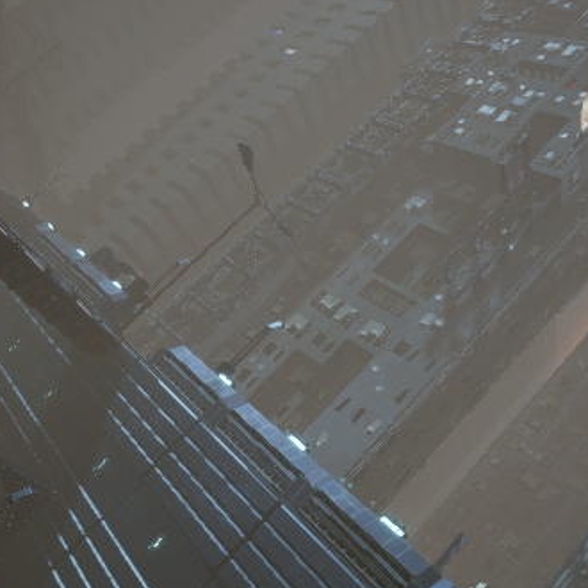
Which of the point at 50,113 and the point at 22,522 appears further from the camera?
the point at 50,113

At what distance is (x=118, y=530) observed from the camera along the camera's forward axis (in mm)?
23783

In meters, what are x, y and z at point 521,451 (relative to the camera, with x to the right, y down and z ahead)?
(23.72, 16.60, 58.32)

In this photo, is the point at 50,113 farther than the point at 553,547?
Yes

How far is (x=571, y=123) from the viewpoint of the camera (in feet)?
150

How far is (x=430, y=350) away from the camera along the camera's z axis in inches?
1600

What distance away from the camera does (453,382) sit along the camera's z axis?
1757 inches

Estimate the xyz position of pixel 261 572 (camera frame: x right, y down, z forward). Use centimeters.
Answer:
(-123, 1039, 2023)

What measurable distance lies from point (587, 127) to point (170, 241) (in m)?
42.4

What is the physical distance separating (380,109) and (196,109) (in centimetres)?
2888

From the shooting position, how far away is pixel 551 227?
144 ft

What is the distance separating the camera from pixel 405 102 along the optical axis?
58.0 metres

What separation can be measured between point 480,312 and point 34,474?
30693 millimetres

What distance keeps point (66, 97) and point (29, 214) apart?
146 ft

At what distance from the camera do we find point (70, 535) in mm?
24225

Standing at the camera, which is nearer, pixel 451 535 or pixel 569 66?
pixel 569 66

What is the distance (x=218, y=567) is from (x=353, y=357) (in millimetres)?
26284

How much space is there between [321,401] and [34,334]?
22.1 meters

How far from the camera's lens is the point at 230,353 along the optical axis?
47.3m

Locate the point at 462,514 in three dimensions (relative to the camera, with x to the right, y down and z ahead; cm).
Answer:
(1713, 2250, 5616)

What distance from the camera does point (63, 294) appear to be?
27591 mm

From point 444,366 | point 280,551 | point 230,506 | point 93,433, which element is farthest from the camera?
point 444,366

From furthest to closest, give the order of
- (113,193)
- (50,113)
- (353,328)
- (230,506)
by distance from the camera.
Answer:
(50,113)
(113,193)
(353,328)
(230,506)
